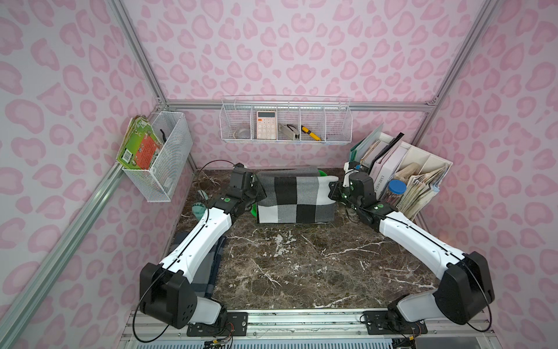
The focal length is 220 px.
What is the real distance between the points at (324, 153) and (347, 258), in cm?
56.8
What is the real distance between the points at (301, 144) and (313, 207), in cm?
42.4
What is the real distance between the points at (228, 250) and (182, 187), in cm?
48.0
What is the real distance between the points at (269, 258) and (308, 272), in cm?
16.7
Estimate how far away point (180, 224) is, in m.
1.013
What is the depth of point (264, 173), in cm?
102.9
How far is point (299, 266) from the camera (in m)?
0.880
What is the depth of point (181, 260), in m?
0.444
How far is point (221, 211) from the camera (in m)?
0.548
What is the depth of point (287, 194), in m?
0.839
